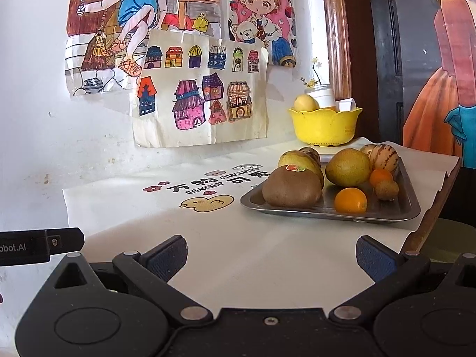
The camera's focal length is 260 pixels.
Shifting the painted poster at pixel 261,18 onto where the yellow bowl at pixel 321,126 is means going, along the camera's axes, 156 mm right, 321 mm down and 5 mm forward.
Sliding the brown kiwi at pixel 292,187 over to the yellow bowl at pixel 321,126 would move it in the image in this vertical direction: up.
depth from camera, the yellow bowl at pixel 321,126 vs the brown kiwi: farther
